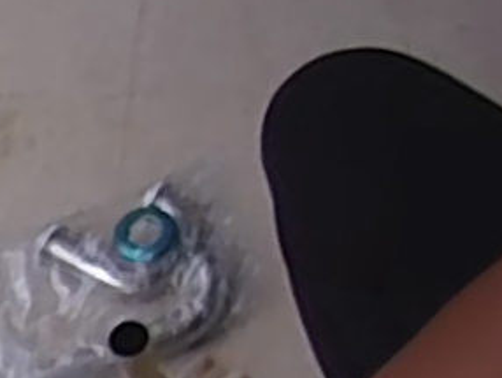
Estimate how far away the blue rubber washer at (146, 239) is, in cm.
100.8
